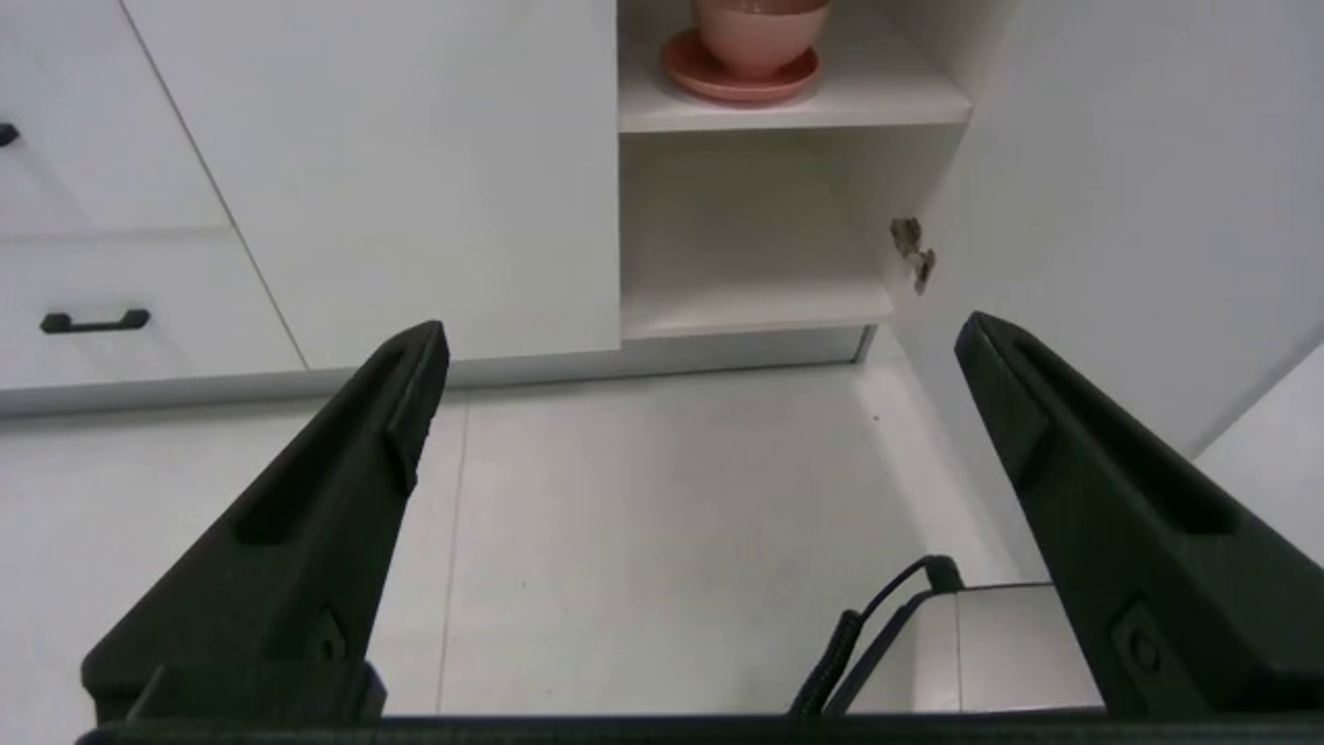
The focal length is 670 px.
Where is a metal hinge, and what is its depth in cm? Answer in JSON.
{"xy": [907, 234], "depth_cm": 82.1}
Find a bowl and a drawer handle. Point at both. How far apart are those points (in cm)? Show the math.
Bowl: pixel (756, 32), depth ≈ 64.9 cm
Drawer handle: pixel (56, 323), depth ≈ 69.7 cm
Difference across the image ≈ 78.6 cm
Depth difference = 69.7 − 64.9 = 4.8 cm
Straight-line distance = √(difference across the image² + depth difference²) = √(78.6² + 4.8²) = 78.7 cm
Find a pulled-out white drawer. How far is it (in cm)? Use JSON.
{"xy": [139, 307], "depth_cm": 71.0}
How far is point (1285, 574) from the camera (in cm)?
7.4
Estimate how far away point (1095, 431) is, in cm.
9.8
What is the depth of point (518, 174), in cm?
65.3
